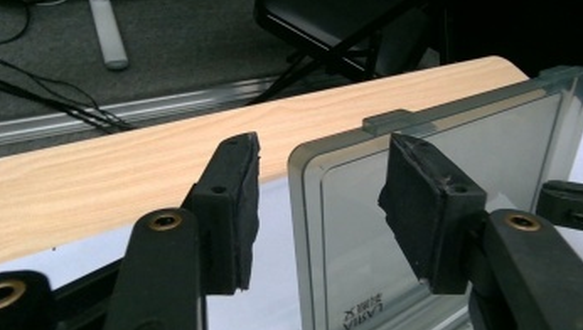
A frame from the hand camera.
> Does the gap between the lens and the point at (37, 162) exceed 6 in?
yes
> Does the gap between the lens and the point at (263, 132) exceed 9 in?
yes
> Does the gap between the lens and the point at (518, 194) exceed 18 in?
no
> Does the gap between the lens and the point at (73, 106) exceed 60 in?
no
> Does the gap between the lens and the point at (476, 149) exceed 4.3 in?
yes
